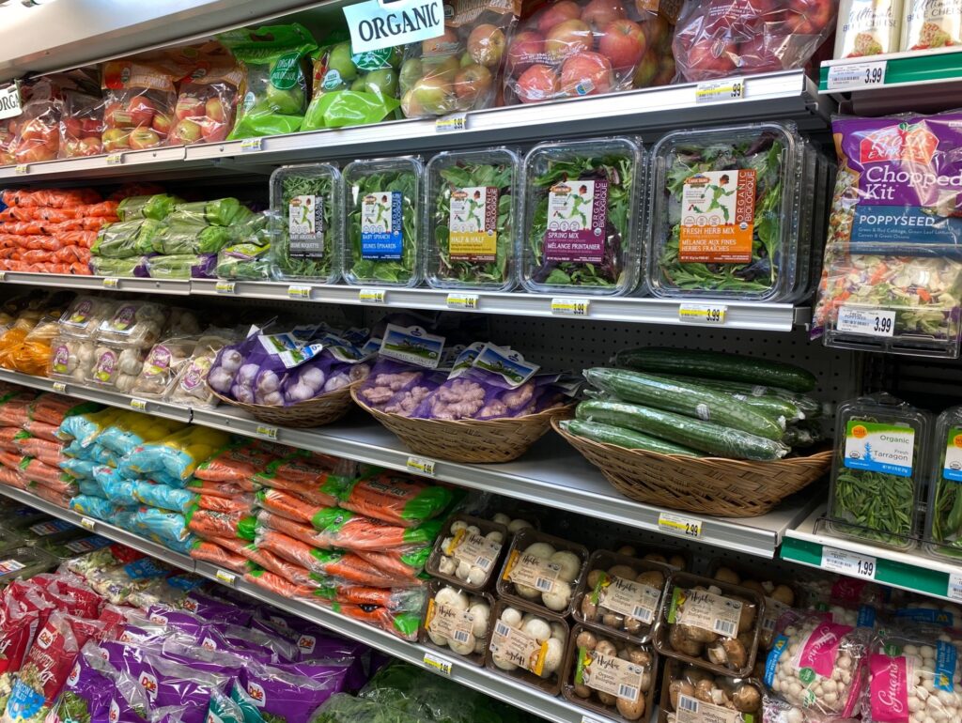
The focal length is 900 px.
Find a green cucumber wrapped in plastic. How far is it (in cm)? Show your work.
Position in the image: (681, 431)
Opposite edges: (579, 406), (785, 453)
Size in pixels = √((785 − 579)² + (453 − 406)²) = 211 px
Physical size ≈ 30.4 cm
Depth = focal length × physical size / size in pixels = 900 × 30.4 / 211 = 129.7 cm
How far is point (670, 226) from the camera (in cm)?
134.2
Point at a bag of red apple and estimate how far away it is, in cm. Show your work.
Position in the image: (137, 102)
Opposite edges: (125, 150), (150, 55)
Size in pixels = √((150 − 125)² + (150 − 55)²) = 98 px
Physical size ≈ 23.9 cm
Depth = focal length × physical size / size in pixels = 900 × 23.9 / 98 = 219.5 cm
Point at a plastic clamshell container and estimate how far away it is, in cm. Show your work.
Position in the image: (726, 212)
Opposite edges: (704, 297), (750, 124)
Size in pixels = √((750 − 704)² + (297 − 124)²) = 179 px
Physical size ≈ 25.6 cm
Depth = focal length × physical size / size in pixels = 900 × 25.6 / 179 = 128.7 cm
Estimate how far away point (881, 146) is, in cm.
115.2
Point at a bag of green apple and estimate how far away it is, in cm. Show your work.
Position in the image: (271, 78)
Opposite edges: (266, 134), (276, 25)
Size in pixels = √((276 − 266)² + (134 − 25)²) = 109 px
Physical size ≈ 23.2 cm
Depth = focal length × physical size / size in pixels = 900 × 23.2 / 109 = 191.6 cm
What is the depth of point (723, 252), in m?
1.28
